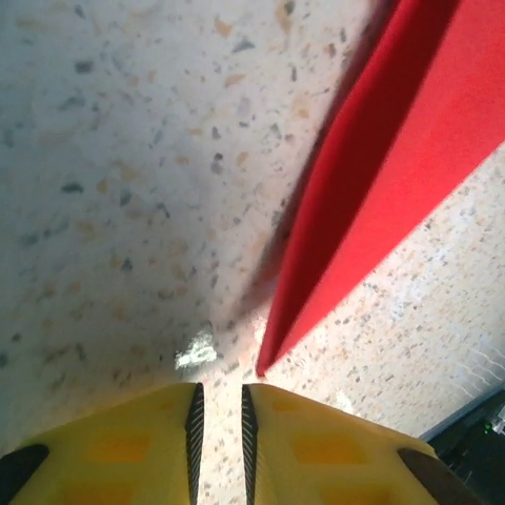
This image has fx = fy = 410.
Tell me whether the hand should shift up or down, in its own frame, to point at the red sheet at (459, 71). up
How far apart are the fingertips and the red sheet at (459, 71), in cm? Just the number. 9.2
